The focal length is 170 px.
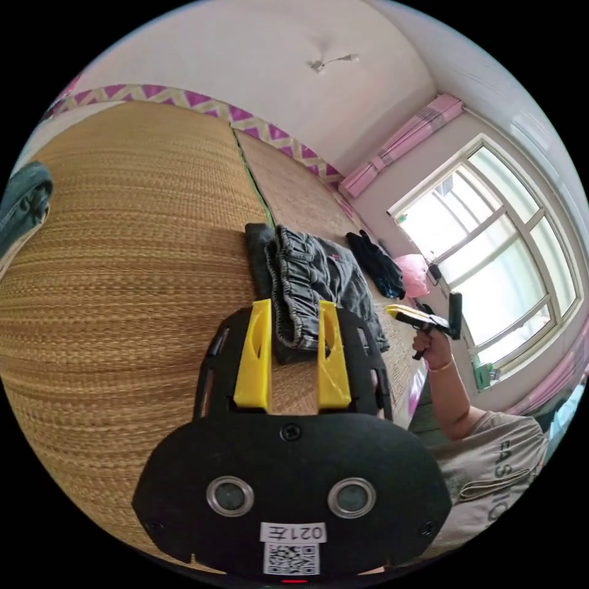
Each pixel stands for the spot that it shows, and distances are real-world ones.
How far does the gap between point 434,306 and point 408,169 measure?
1417mm

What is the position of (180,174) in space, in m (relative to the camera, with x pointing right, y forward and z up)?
(-0.256, 0.272, 0.274)

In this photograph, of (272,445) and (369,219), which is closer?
(272,445)

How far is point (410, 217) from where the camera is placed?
4.852 feet

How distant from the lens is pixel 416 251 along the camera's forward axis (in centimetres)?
139.7

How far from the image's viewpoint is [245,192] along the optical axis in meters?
0.396

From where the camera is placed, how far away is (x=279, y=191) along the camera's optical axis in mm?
575

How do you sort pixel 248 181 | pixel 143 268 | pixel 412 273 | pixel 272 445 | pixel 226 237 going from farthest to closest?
pixel 412 273 > pixel 248 181 > pixel 226 237 > pixel 143 268 > pixel 272 445

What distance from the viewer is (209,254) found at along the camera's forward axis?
22.8cm

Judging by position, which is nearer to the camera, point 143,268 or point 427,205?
point 143,268

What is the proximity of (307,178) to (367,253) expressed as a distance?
2.865ft

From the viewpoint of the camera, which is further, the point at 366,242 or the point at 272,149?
the point at 272,149

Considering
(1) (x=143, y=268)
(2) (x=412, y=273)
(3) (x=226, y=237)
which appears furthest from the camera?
(2) (x=412, y=273)

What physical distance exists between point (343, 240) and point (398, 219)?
124.2 cm

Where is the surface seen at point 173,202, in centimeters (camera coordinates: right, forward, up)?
(-21.3, 22.8, 16.7)

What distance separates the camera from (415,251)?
1395 millimetres

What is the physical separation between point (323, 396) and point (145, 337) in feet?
0.567

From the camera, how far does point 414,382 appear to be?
50.8 cm

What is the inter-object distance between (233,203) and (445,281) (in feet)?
5.874

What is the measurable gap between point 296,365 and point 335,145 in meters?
2.111

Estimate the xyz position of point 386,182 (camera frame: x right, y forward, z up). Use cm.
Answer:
(97.2, 146.1, 124.3)

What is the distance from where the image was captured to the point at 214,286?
0.210m

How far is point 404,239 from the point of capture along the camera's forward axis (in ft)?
4.734
